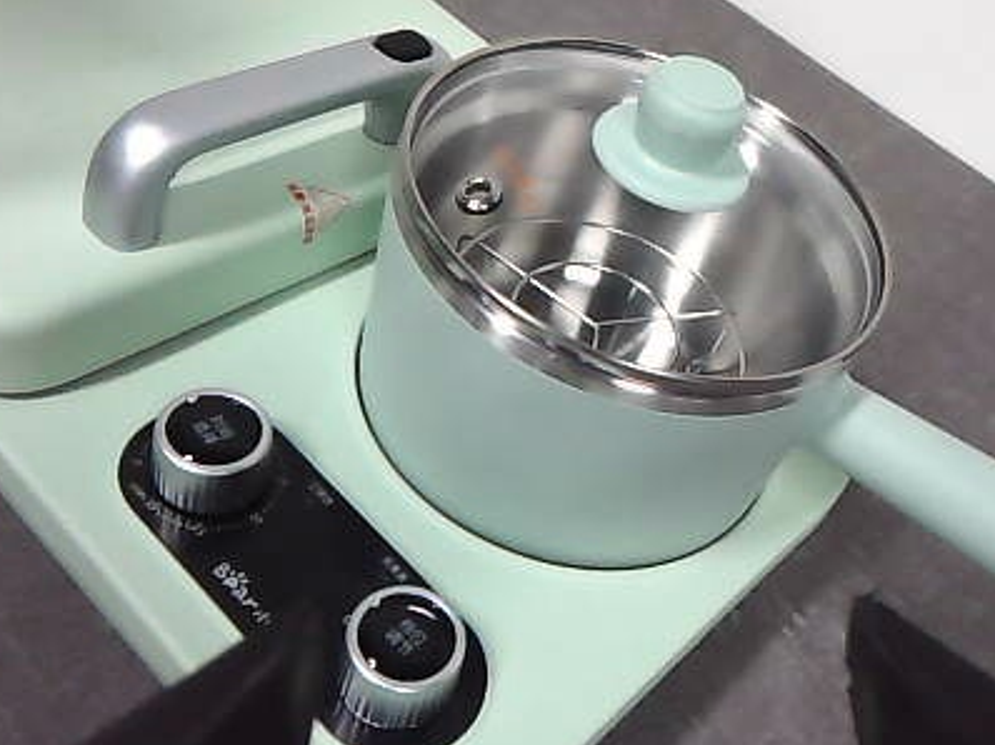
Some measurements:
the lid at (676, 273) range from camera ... 38.4cm
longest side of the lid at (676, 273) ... 14.9cm
